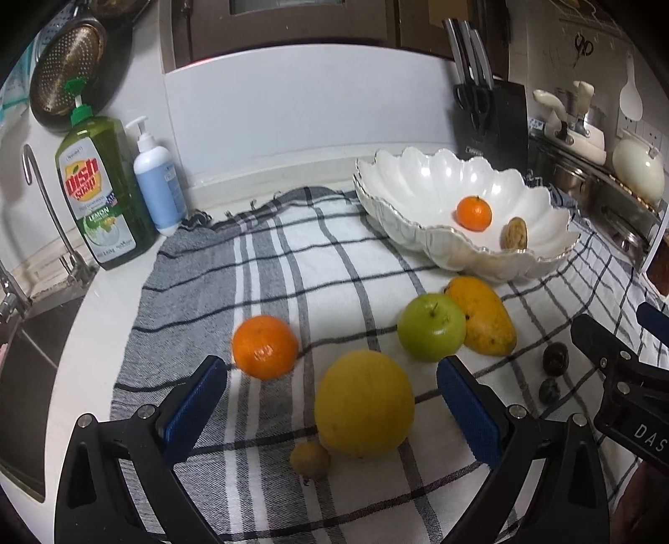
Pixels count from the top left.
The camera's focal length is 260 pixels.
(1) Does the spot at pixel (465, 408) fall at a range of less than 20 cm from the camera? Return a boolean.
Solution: true
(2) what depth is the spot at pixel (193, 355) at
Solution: approx. 18.3 cm
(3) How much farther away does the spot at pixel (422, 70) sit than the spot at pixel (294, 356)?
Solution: approx. 15.6 cm
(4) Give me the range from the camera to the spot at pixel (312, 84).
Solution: approx. 31.3 cm
